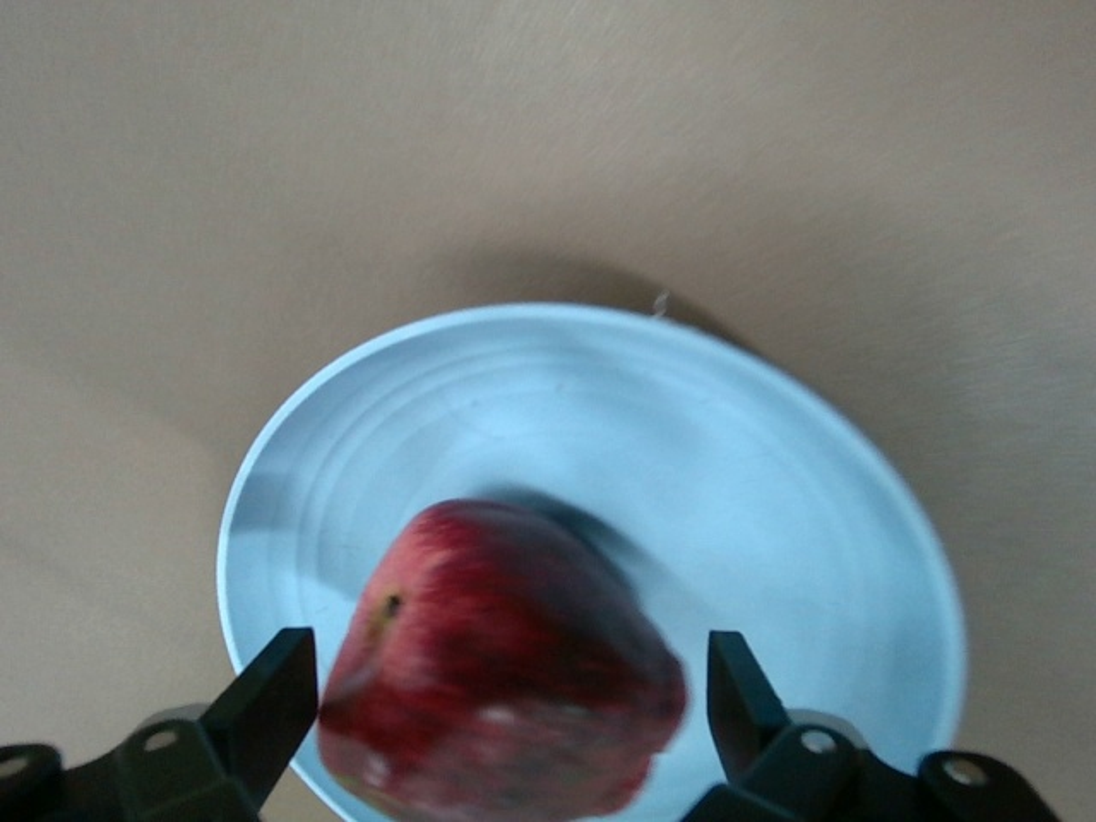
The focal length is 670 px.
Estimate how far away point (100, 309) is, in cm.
19.8
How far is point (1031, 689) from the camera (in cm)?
18.8
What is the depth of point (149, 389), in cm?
20.5
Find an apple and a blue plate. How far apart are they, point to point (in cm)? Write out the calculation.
Apple: pixel (504, 685), depth ≈ 13.4 cm
Blue plate: pixel (750, 514), depth ≈ 17.5 cm
Offset in the image plane ≈ 6.9 cm
Depth offset = 17.5 - 13.4 = 4.1 cm
Distance = √(offset in the image plane² + depth offset²) = √(6.9² + 4.1²) = 8.0 cm
